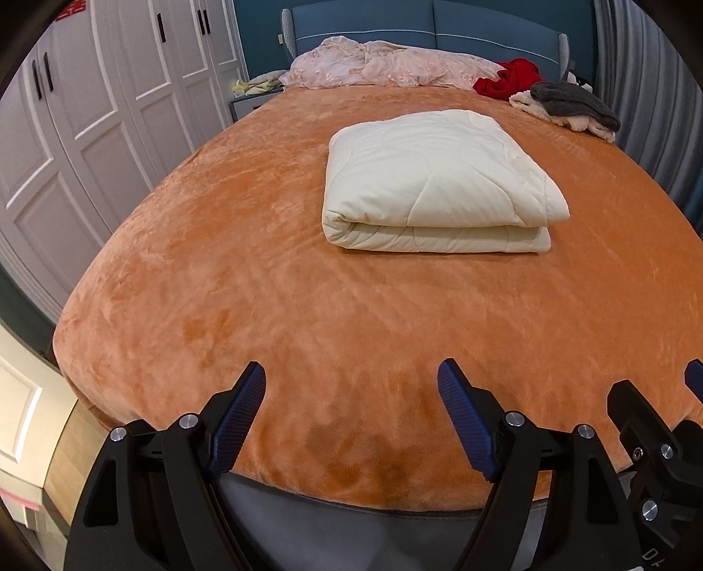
Compute the norm of the vector from point [301, 117] to the bed @ [184, 272]. Use meters.
Answer: Close to 0.670 m.
From where this photo was taken, how far away is the cream quilt @ [434, 175] (meters)?
Answer: I'd say 0.227 m.
Depth comparison between the bed @ [184, 272] and point [190, 128]: which is farther?
Answer: Point [190, 128] is further away.
How far off is point [576, 352] from whoever took this picture (meters)?
Answer: Close to 0.194 m.
